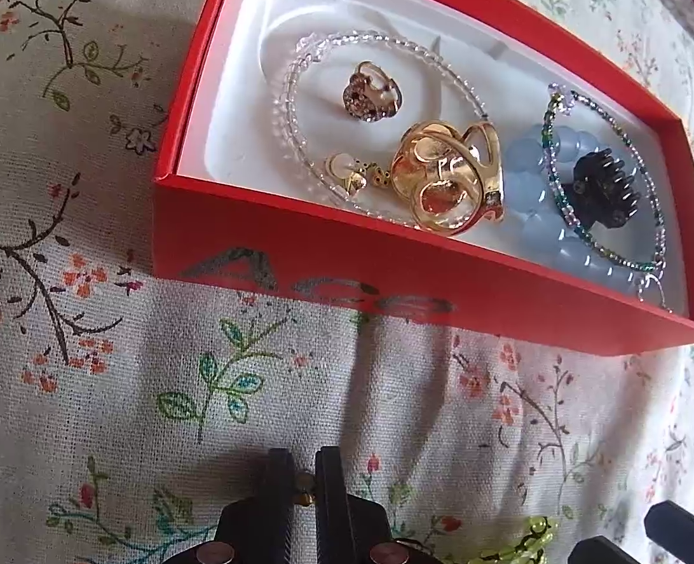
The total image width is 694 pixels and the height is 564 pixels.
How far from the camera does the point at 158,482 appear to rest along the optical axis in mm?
101

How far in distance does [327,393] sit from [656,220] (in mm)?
135

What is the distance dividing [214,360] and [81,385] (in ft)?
0.119

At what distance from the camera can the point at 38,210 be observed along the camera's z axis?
0.103 m

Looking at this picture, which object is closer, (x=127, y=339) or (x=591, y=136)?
(x=127, y=339)

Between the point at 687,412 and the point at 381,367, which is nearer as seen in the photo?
the point at 381,367

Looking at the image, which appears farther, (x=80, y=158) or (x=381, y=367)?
(x=381, y=367)

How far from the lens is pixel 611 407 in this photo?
17.6 centimetres

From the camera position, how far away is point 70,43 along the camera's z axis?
116mm

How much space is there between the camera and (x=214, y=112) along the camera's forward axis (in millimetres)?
94

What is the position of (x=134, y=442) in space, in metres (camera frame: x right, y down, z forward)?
(-0.053, 0.040, 0.102)

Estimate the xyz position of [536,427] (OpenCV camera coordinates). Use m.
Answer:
(0.071, 0.052, 0.154)

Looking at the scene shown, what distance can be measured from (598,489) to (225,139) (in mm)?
192

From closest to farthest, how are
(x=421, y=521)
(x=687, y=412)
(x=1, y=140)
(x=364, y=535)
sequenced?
(x=364, y=535) < (x=1, y=140) < (x=421, y=521) < (x=687, y=412)

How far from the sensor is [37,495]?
8.6cm

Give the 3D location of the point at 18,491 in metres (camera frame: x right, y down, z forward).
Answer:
(-0.081, 0.050, 0.084)

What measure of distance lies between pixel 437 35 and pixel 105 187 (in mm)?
111

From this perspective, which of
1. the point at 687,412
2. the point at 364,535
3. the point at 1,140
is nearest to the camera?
the point at 364,535

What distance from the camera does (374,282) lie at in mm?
112

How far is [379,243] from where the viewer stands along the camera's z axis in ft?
0.292

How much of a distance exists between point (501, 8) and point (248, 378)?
0.458 feet

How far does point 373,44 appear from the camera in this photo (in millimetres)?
122

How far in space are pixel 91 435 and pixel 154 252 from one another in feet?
0.162
